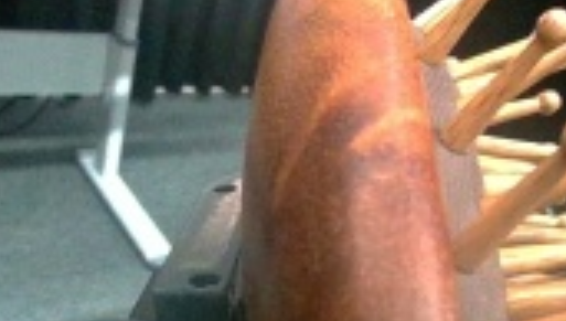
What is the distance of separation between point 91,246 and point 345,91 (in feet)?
5.374

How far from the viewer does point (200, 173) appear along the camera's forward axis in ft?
6.665

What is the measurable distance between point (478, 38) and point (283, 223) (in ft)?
4.559

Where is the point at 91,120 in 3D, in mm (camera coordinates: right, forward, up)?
(-550, 2143, 112)

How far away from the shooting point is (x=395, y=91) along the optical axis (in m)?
0.068

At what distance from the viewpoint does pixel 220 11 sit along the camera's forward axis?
7.487 feet

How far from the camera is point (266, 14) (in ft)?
7.782

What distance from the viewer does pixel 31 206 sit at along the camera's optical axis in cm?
171.9

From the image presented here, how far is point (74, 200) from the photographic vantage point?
5.851 ft

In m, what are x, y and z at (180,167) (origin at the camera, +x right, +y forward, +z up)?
(-0.282, 2.043, -0.021)

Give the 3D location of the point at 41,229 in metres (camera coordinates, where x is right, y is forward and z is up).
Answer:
(-0.538, 1.653, -0.158)

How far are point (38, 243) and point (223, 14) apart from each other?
3.285ft

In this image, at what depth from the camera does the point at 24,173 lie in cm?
183.3

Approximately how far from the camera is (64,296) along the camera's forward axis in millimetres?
1480

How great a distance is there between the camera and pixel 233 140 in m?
2.252
